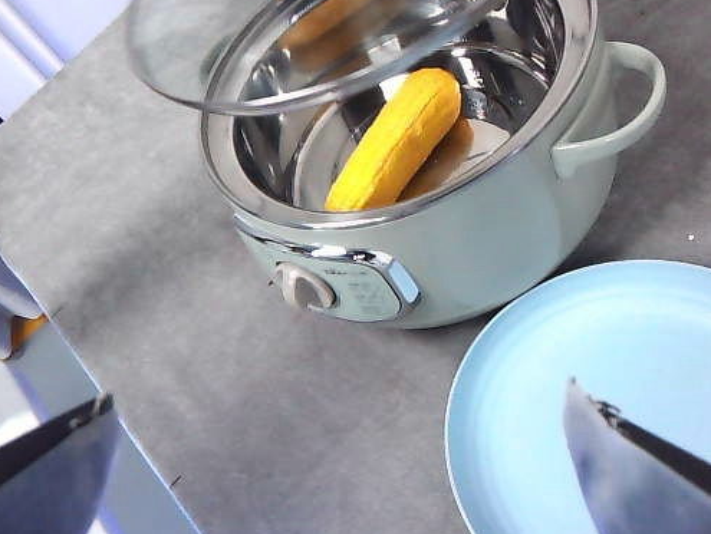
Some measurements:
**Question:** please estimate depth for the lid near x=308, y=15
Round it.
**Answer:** Approx. 45 cm.

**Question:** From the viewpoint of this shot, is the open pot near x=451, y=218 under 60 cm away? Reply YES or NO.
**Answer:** YES.

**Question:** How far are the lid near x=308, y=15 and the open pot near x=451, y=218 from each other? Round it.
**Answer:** Approx. 21 cm.

